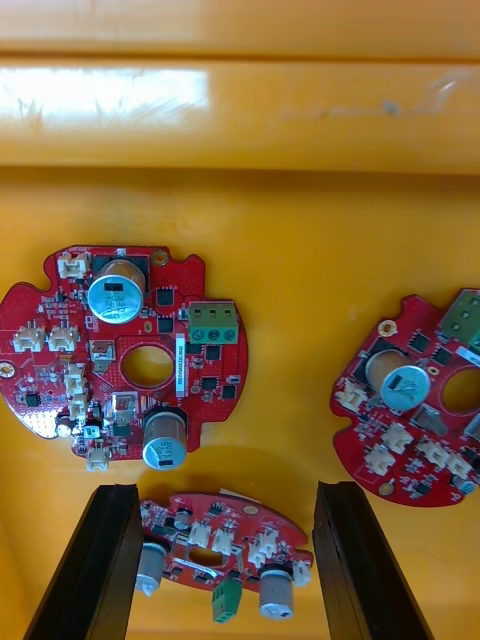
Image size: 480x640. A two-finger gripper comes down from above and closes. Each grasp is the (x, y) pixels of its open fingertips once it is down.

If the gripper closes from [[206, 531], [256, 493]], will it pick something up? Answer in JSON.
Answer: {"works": false, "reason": "too_narrow"}

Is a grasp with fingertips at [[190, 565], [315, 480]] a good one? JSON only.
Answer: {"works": true}

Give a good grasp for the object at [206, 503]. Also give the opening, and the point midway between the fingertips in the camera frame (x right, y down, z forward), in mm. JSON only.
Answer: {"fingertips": [[200, 559], [305, 490]], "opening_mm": 62, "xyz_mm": [10, 99, 179]}

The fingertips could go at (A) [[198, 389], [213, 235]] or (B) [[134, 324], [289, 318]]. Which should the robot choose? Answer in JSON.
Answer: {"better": "A", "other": "blocked"}

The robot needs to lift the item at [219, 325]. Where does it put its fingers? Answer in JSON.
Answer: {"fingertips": [[136, 355], [297, 288]]}

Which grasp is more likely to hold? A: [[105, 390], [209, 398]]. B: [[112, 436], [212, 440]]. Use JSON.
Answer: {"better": "B", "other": "slips"}

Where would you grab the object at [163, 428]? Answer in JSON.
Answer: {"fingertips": [[114, 431], [213, 433]]}

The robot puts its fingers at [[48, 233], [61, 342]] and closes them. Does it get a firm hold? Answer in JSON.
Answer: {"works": false, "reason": "slips"}

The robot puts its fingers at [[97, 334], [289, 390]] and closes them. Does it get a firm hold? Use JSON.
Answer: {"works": false, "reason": "misses"}

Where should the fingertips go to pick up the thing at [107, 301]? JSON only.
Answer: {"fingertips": [[104, 334], [105, 223]]}

